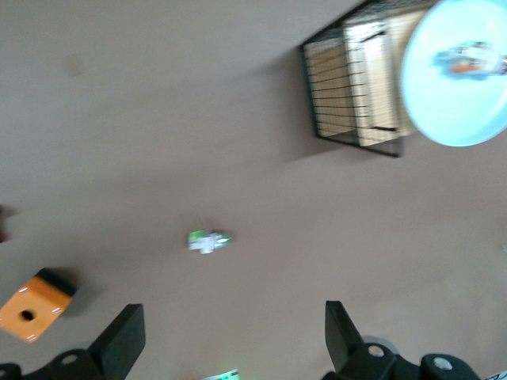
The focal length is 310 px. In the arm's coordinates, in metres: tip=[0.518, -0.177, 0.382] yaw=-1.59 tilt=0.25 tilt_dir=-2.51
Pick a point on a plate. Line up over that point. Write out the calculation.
Plate: pixel (444, 111)
Where the gripper would land: (215, 167)
Error right in the image ≈ 0.293 m
Error up in the image ≈ 0.093 m
Image right, in the arm's axes = (cos(yaw), sin(yaw)) = (cos(-1.59), sin(-1.59)) = (-0.019, -1.000)
Image up, in the arm's axes = (-sin(yaw), cos(yaw)) = (1.000, -0.019)
Move = error right × image right + error up × image up = 0.293 × (-0.019, -1.000) + 0.093 × (1.000, -0.019) = (0.087, -0.295) m
New position = tip + move = (0.518, -0.177) + (0.087, -0.295) = (0.605, -0.472) m
Length of the move = √(0.087² + (-0.295)²) = 0.308 m
Lined up to begin with (within 0.02 m)? 0.308 ≥ 0.02, so no
